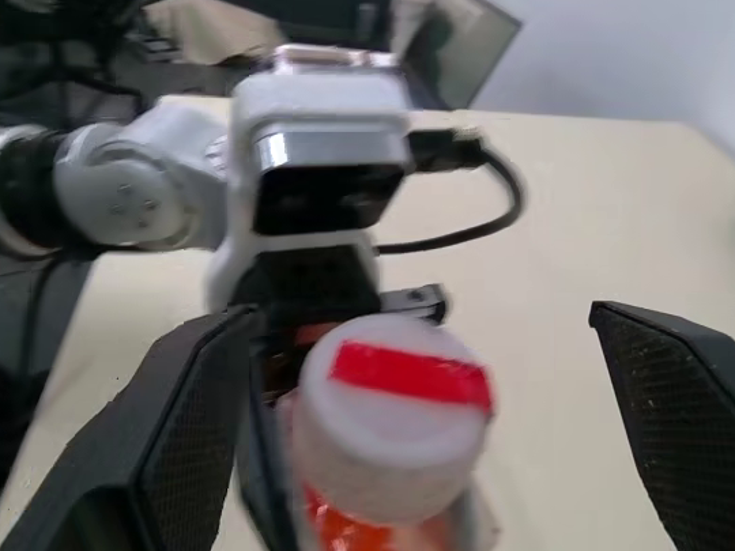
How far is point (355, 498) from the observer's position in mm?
107

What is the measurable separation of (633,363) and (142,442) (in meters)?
0.076

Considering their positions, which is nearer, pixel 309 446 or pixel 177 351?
pixel 177 351

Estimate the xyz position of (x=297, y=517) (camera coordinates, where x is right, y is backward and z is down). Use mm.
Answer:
(-16, -120, 54)

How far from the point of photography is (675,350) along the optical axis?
0.077 meters

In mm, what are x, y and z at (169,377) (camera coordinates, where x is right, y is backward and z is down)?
(-26, -71, 13)

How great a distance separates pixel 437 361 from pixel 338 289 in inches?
2.81

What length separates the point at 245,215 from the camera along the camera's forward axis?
166mm

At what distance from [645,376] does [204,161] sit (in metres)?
0.212

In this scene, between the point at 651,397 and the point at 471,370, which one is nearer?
the point at 651,397

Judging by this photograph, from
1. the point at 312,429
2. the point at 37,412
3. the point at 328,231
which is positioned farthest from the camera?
the point at 37,412

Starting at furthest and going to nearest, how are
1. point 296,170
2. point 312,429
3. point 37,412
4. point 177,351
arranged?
point 37,412
point 296,170
point 312,429
point 177,351

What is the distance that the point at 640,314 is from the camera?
3.55 inches

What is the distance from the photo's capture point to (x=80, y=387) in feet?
1.072

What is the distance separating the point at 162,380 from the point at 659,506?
75 mm

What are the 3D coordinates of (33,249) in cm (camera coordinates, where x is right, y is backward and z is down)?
(-18.1, -28.9, -1.4)

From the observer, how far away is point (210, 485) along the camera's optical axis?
0.074 metres

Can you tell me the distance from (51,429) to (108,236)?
123mm

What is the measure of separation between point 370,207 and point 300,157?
3.5cm

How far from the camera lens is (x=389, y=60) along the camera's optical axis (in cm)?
15.8

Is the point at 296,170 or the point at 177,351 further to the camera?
the point at 296,170

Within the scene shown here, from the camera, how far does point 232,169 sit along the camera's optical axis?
161 mm

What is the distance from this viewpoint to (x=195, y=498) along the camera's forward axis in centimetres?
6.9
